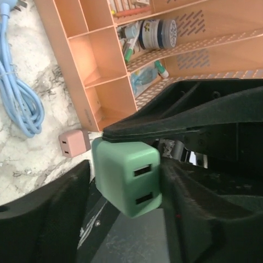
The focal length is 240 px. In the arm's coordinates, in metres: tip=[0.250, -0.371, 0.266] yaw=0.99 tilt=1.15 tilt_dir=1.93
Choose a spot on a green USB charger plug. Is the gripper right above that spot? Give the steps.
Green USB charger plug: at (127, 175)
Spot straight below the gripper: (125, 163)
Offset right in the image ≈ -0.013 m
Offset up in the image ≈ -0.004 m
Image right, in the arm's axes = (cos(yaw), sin(yaw)) = (cos(0.99), sin(0.99)) = (0.549, 0.836)
Image up, in the arm's axes = (-sin(yaw), cos(yaw)) = (-0.836, 0.549)
Move = offset right · image right + offset up · image up = -0.013 · (0.549, 0.836) + (-0.004) · (-0.836, 0.549) = (-0.004, -0.013) m
Goal = tip + move = (0.250, -0.371) + (-0.004, -0.013) = (0.246, -0.384) m
Distance to move = √((-0.004)² + (-0.013)²) = 0.014 m
Lined up (within 0.02 m)? 0.014 < 0.02, so yes
